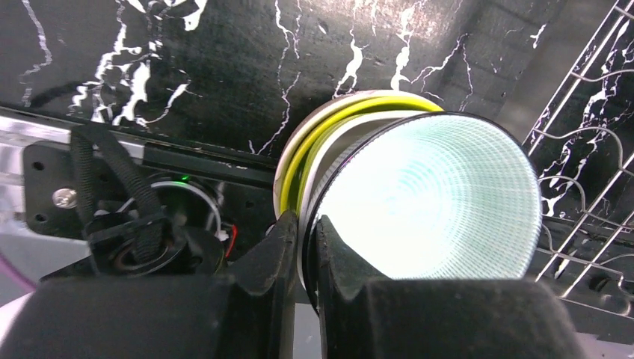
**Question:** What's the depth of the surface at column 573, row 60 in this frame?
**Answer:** 240 millimeters

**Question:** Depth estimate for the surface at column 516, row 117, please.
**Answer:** 253 millimeters

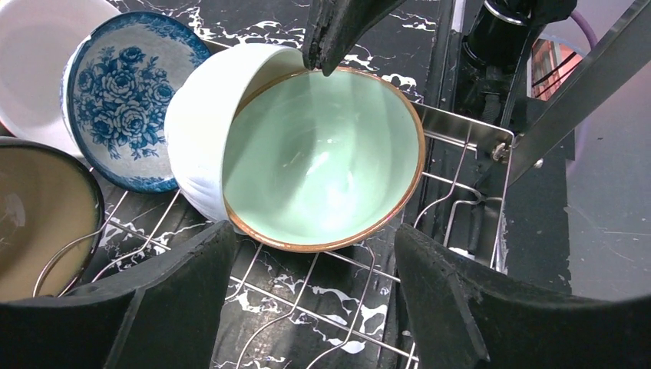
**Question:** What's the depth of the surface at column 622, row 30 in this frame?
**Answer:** 146 millimeters

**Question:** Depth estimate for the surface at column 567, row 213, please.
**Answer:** 280 millimeters

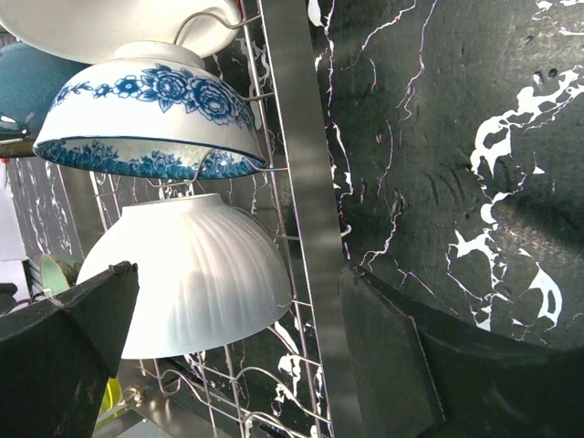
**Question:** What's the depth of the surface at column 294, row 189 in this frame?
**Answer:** 270 millimeters

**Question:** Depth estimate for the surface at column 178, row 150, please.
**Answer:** 259 millimeters

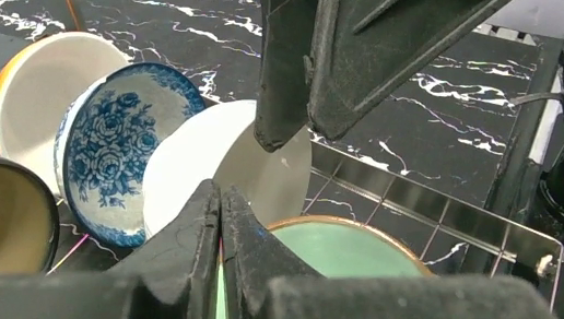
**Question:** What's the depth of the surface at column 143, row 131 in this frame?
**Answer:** 337 millimeters

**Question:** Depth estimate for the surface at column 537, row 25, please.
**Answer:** 588 millimeters

